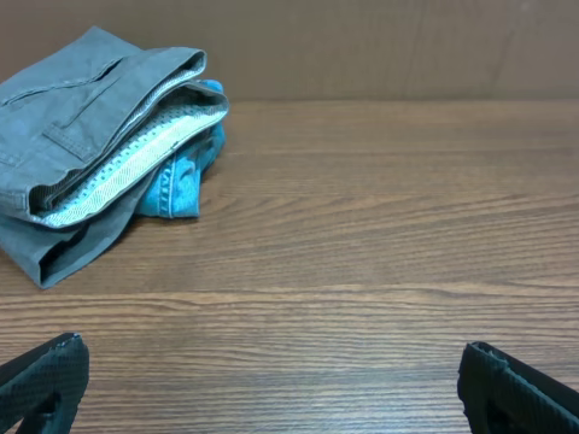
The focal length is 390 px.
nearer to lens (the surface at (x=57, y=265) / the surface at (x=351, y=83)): surface at (x=57, y=265)
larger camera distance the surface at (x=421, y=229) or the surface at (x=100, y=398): surface at (x=421, y=229)
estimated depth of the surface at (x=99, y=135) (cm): 32.8
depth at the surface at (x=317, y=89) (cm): 60.6
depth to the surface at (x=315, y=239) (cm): 36.4
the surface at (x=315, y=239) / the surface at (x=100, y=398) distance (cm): 21.0
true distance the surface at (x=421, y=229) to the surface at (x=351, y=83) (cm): 31.6
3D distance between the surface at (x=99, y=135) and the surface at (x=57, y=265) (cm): 11.4
